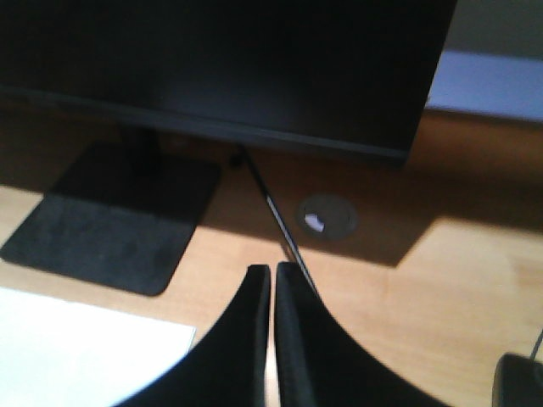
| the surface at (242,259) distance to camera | 41.7 cm |
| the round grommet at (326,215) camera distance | 46.6 cm |
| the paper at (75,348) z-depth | 35.0 cm |
